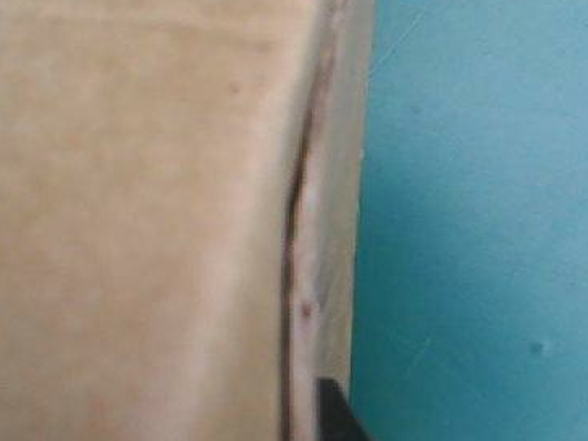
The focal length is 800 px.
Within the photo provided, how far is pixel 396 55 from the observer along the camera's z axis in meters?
0.281

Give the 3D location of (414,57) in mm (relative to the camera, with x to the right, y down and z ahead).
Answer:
(42, -57, 279)

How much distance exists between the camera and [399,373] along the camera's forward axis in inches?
10.70

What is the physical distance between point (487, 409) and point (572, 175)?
82 mm

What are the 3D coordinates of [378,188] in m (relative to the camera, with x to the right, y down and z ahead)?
(0.029, -0.011, 0.278)

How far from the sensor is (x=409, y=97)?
0.279m

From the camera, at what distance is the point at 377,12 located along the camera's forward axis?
28.3cm

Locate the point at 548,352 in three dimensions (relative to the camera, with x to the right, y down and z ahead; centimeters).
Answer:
(8.2, 4.3, 26.3)

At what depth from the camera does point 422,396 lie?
0.885 ft

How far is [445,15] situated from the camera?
278 millimetres

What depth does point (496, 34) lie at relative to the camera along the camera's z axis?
0.899 ft

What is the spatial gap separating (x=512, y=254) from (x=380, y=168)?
5.3 cm

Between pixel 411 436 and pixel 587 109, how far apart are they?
12.3 centimetres

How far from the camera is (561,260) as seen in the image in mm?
264

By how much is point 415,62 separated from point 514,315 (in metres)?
0.092

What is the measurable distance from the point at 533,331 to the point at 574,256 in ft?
0.091

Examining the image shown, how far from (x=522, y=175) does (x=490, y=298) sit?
42 mm

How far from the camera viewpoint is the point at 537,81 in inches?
10.63
